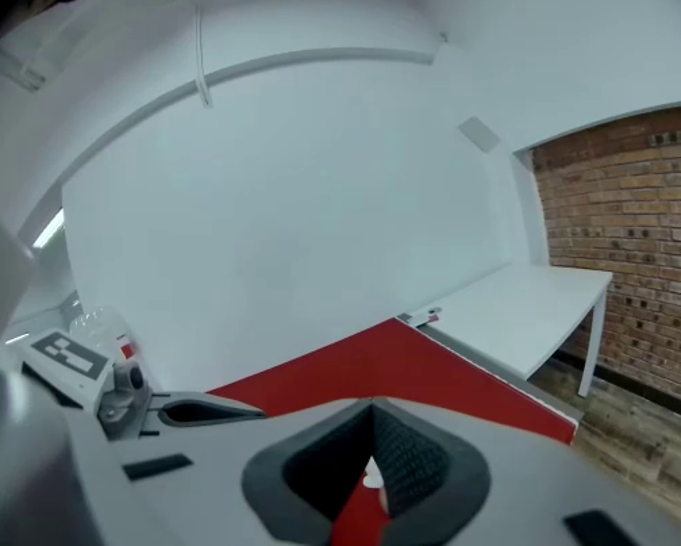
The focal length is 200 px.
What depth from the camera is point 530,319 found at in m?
0.498

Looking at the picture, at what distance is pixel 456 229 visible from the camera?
98.7 centimetres

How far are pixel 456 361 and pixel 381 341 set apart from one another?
0.331 meters

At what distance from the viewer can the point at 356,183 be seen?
0.909 metres

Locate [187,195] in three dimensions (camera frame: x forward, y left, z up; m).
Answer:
(0.815, 0.697, 0.362)

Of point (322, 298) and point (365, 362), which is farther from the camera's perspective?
point (322, 298)

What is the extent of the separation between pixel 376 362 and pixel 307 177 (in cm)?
81.2

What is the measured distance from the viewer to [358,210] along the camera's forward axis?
0.917 meters

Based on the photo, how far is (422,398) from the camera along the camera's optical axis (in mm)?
424

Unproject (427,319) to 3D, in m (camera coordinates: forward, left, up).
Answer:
(0.790, -0.364, -0.193)

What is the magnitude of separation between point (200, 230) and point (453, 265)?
1237 millimetres

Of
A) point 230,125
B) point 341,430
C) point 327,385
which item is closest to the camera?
point 341,430

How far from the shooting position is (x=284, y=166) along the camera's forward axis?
0.866 meters

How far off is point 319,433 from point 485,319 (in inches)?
30.74

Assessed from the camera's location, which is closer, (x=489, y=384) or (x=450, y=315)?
(x=489, y=384)

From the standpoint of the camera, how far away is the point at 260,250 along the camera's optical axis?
2.857ft

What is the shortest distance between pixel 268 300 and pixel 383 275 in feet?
1.755

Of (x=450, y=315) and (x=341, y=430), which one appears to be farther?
(x=450, y=315)

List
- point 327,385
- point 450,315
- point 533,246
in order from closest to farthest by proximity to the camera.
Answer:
1. point 327,385
2. point 450,315
3. point 533,246

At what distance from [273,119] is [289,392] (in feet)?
3.814

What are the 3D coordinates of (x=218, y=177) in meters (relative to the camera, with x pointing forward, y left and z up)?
(0.830, 0.548, 0.430)

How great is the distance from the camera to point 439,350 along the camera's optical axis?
1.877 feet

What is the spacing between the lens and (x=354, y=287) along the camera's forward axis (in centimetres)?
93.1
